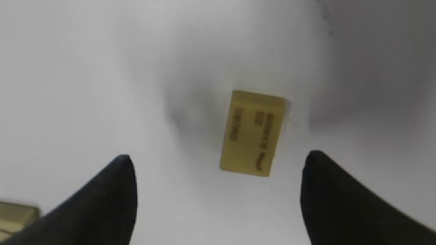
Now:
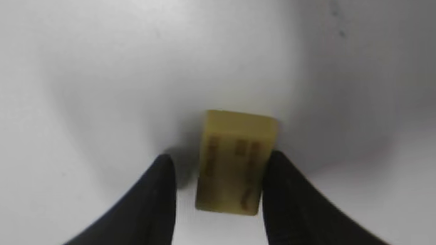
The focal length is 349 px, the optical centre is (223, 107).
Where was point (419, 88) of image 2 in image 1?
[390, 77]
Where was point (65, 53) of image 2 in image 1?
[119, 44]
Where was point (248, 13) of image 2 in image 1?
[257, 16]
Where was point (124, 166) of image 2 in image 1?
[156, 138]
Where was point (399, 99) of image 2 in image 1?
[374, 86]
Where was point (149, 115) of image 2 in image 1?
[179, 95]
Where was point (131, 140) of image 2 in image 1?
[163, 116]
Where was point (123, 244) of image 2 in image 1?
on the gripper
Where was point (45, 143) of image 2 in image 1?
[96, 117]
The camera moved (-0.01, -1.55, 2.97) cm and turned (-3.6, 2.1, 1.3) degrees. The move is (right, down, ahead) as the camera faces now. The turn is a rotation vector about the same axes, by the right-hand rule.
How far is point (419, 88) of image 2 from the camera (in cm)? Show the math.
Same point in image 1: (390, 77)
Lens distortion: small
With the camera's turn undone = (390, 77) rotated by (3.6, -2.1, -1.3) degrees = (375, 52)
Shift in x = 375 - 419 = -44 px
Pixels from centre = 375 - 223 = 152 px
Depth = (focal length · move right - pixels from centre · move ahead) / shift = (349 · (-0.01) - 152 · 2.97) / (-44) = (-3.49 - 451.44) / (-44) = -454.93 / (-44) = 10.3 cm
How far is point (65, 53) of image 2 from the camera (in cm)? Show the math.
Same point in image 1: (119, 44)
Lens distortion: small
With the camera's turn undone = (119, 44) rotated by (3.6, -2.1, -1.3) degrees = (102, 23)
Shift in x = 102 - 65 = 37 px
Pixels from centre = 102 - 223 = -121 px
Depth = (focal length · move right - pixels from centre · move ahead) / shift = (349 · (-0.01) - (-121) · 2.97) / 37 = (-3.49 - (-359.37)) / 37 = 355.88 / 37 = 9.6 cm
